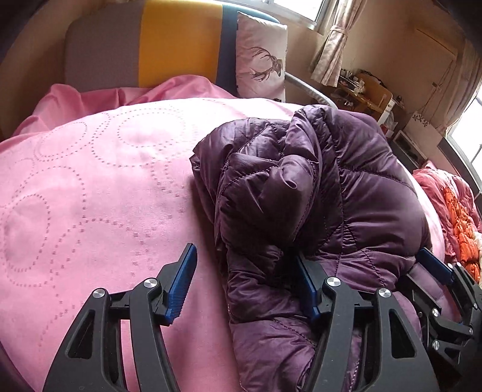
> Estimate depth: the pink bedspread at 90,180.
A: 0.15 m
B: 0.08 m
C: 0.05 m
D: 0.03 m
A
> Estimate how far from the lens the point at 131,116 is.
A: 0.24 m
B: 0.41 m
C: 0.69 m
A
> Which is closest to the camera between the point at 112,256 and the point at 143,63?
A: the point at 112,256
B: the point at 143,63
A
